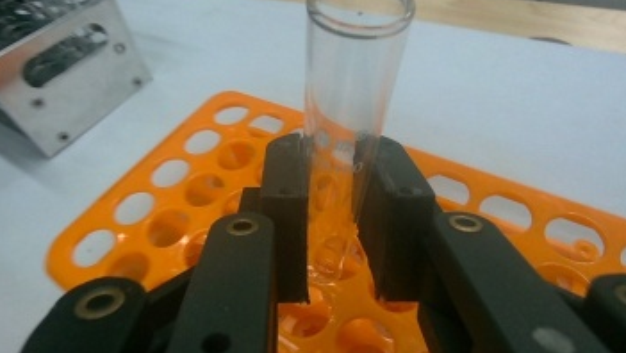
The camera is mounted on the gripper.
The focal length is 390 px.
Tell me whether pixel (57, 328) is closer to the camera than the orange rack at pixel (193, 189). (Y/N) Y
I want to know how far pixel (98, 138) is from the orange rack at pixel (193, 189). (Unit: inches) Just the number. 5.9
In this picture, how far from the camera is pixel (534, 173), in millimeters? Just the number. 211
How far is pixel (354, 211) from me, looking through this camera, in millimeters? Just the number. 95
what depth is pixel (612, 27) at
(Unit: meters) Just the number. 0.322
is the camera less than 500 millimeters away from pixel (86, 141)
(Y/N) Y
